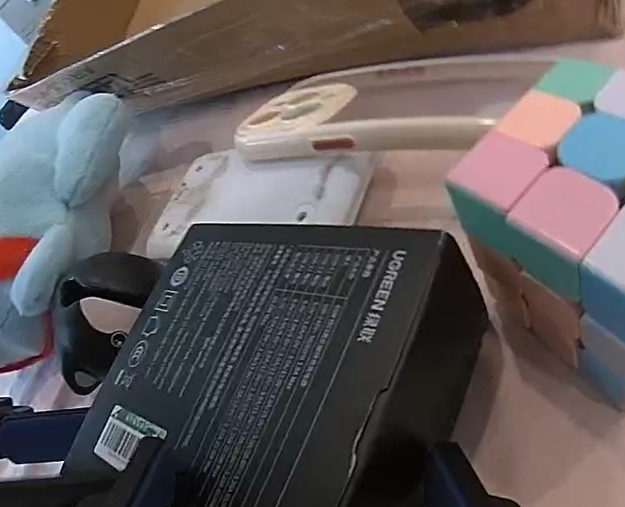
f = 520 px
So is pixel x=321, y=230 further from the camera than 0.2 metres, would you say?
No
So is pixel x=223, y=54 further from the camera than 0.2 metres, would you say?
Yes
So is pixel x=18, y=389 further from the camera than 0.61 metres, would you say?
No
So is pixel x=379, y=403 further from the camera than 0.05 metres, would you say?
Yes
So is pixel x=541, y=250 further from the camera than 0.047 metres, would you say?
Yes
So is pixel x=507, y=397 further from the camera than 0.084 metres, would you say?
Yes
